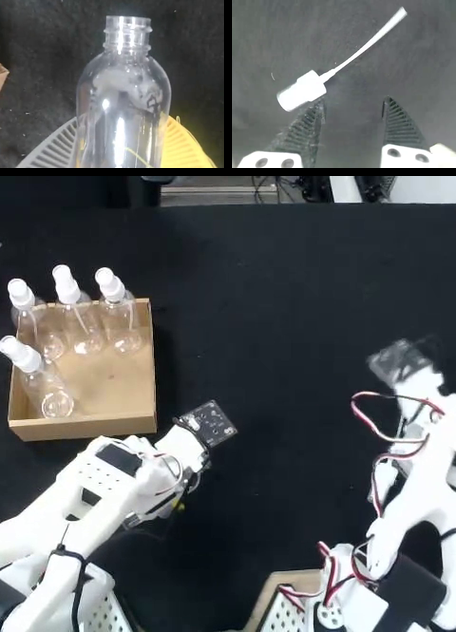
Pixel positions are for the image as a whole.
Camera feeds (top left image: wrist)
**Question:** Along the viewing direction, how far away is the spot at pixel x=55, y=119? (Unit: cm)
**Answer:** 13.2 cm.

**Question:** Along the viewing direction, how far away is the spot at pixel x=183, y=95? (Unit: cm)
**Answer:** 11.9 cm.

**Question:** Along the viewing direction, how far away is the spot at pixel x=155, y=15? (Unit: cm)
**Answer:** 11.2 cm.

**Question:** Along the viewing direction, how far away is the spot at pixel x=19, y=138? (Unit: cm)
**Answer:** 13.8 cm.

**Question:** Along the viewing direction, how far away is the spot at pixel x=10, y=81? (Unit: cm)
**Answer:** 13.0 cm.

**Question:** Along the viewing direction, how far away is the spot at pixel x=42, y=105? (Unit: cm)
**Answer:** 13.1 cm.

